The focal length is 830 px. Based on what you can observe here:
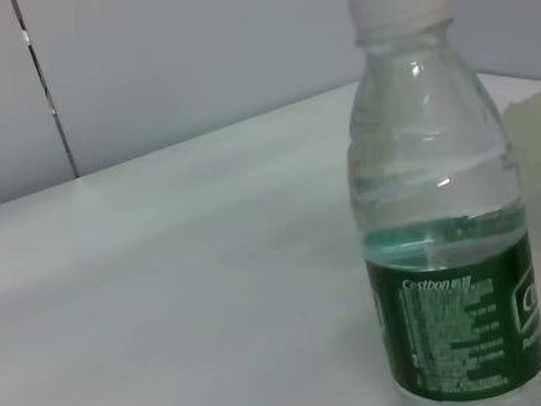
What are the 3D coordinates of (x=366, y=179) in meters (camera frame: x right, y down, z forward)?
(0.033, -0.008, 0.285)

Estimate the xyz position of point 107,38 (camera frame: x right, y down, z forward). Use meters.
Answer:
(-0.168, -0.169, 0.854)

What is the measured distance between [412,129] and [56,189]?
621mm

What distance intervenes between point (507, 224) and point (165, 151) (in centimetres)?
62.9

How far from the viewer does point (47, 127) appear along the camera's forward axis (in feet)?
2.804

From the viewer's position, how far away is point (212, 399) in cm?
39.9

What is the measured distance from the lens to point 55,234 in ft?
2.302

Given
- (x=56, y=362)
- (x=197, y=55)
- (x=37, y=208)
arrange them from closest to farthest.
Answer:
(x=56, y=362)
(x=37, y=208)
(x=197, y=55)

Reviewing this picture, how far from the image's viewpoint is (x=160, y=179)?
778 millimetres

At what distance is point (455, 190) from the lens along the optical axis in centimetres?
27.4

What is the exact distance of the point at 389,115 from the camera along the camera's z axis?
27.9 cm

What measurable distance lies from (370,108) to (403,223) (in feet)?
0.135

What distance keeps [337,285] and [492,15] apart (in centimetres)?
43.3

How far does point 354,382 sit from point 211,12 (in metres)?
0.586

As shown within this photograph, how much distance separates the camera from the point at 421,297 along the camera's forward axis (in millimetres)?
281

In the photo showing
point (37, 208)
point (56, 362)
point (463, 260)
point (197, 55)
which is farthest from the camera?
point (197, 55)

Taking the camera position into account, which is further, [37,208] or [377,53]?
[37,208]

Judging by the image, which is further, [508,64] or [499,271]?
[508,64]

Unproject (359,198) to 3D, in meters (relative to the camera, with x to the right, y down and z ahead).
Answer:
(0.031, -0.001, 0.289)

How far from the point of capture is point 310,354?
41.7cm

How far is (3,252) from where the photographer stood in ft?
2.269

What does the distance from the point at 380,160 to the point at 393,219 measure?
0.021m

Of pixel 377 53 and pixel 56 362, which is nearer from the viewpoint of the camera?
pixel 377 53
